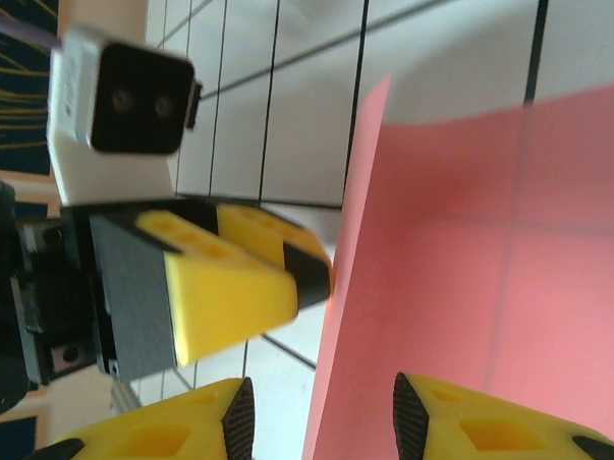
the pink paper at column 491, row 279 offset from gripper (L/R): Right 0.068 metres.
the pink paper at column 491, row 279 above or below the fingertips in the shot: Above.
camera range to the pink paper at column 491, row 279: 0.161 metres.
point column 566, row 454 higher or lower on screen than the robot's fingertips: Lower.
